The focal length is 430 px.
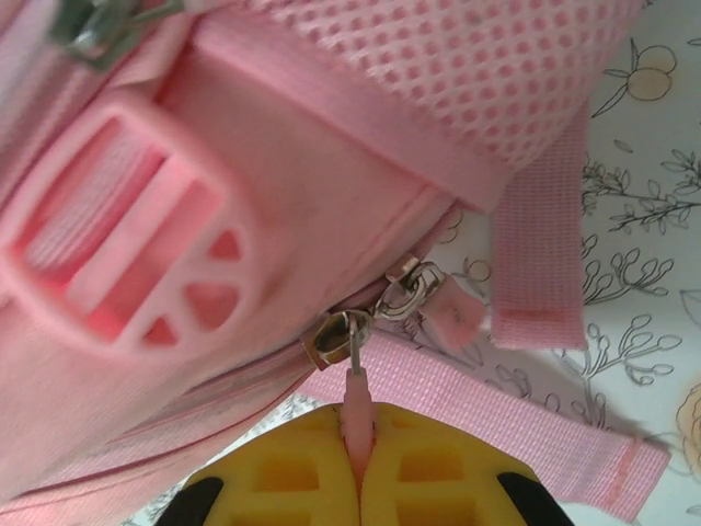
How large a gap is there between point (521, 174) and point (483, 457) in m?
0.089

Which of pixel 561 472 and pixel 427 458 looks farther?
pixel 561 472

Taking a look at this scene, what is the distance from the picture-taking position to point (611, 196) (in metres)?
0.124

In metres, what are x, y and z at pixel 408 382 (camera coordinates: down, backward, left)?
(0.040, -0.143, -0.018)

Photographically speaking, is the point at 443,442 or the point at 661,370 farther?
the point at 661,370

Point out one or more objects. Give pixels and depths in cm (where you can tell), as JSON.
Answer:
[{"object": "pink plastic buckle", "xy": [122, 235]}, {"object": "metal slider", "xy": [337, 339], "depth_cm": 9.1}, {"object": "pink strap", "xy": [537, 252], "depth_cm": 13.0}]

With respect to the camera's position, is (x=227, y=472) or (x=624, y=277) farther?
(x=624, y=277)

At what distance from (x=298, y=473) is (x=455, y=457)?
0.084 feet

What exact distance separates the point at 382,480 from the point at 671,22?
0.457ft

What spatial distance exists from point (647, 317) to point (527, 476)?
3.54 inches

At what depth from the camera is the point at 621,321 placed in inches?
5.00

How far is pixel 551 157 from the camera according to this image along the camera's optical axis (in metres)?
0.127

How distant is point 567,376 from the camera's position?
5.19 inches

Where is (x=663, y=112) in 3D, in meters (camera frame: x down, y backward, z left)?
(-0.042, -0.119, -0.087)

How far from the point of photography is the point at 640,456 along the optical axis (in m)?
0.130

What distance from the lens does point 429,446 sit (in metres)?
0.071

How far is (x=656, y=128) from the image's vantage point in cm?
12.0

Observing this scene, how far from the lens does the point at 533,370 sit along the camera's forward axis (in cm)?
13.4
